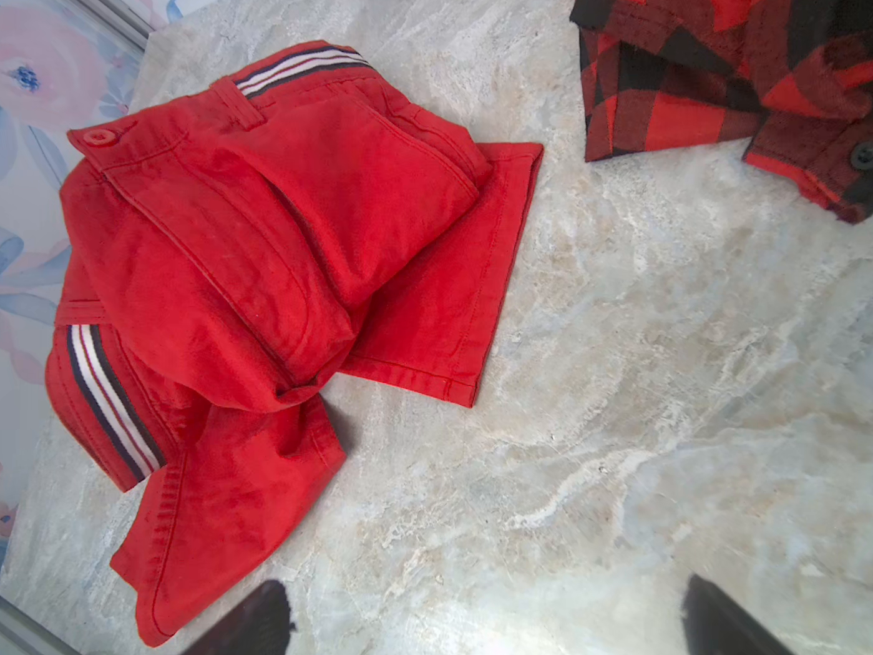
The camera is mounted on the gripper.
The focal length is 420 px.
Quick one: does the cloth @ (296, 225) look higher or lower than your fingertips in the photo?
higher

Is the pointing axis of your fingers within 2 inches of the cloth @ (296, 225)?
no

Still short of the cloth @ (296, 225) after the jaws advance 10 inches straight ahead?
no

